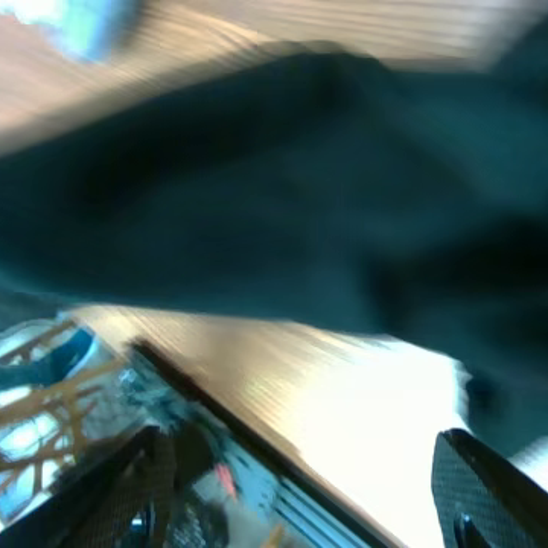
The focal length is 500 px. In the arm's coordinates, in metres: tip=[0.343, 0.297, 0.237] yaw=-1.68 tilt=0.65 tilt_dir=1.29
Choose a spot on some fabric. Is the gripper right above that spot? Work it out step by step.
Fabric: at (460, 212)
Where the gripper would land: (547, 236)
Offset right in the picture ≈ -0.043 m
Offset up in the picture ≈ 0.008 m
Picture right, in the arm's axes = (cos(yaw), sin(yaw)) = (cos(-1.68), sin(-1.68)) = (-0.109, -0.994)
Picture up, in the arm's axes = (-sin(yaw), cos(yaw)) = (0.994, -0.109)
Move = offset right * picture right + offset up * picture up = -0.043 * (-0.109, -0.994) + 0.008 * (0.994, -0.109) = (0.013, 0.042) m
Target = tip + move = (0.343, 0.297) + (0.013, 0.042) = (0.356, 0.339) m
Length of the move = sqrt(0.013^2 + 0.042^2) = 0.044 m
Lined up (within 0.02 m)? 0.044 >= 0.02, so no
